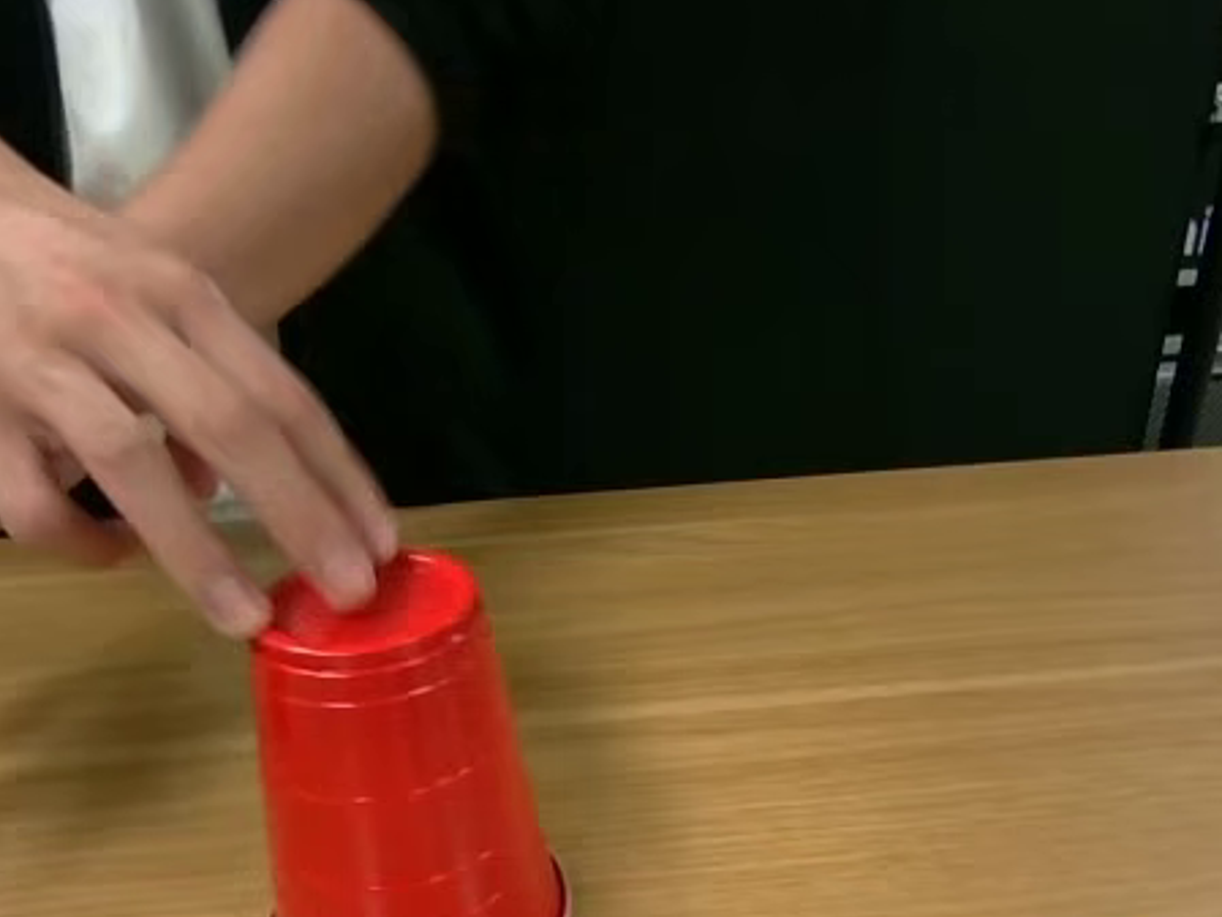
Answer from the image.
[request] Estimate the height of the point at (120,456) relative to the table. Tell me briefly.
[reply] Its height is 162 mm.
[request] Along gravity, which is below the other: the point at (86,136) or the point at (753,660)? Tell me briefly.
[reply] It's the point at (753,660).
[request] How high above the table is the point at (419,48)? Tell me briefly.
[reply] Its height is 245 mm.
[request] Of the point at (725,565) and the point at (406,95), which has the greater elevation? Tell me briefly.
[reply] The point at (406,95) is higher.
